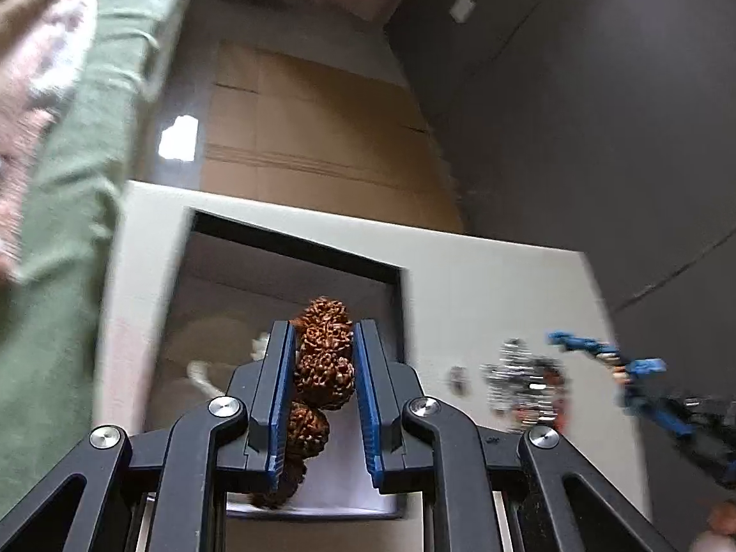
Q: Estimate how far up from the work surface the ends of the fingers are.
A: around 7.3 centimeters
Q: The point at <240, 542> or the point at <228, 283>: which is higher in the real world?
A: the point at <228, 283>
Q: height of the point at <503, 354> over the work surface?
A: around 0.0 centimeters
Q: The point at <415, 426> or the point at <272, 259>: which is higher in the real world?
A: the point at <415, 426>
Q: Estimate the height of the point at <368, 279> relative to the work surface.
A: around 4.7 centimeters
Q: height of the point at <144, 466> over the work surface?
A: around 10.2 centimeters
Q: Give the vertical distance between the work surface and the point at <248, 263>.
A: around 4.5 centimeters
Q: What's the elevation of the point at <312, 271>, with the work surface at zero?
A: around 4.3 centimeters
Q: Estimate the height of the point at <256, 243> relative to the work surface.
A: around 5.2 centimeters
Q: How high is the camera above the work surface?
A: around 19.0 centimeters
